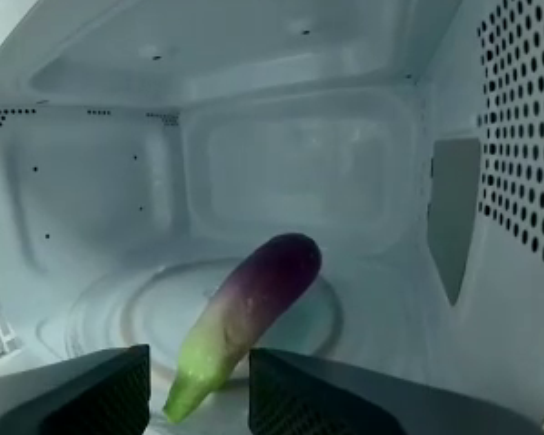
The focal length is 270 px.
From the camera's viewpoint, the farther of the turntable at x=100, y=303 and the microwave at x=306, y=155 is the microwave.
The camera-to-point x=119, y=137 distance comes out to 26.2 centimetres.
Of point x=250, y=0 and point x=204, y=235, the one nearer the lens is point x=250, y=0.
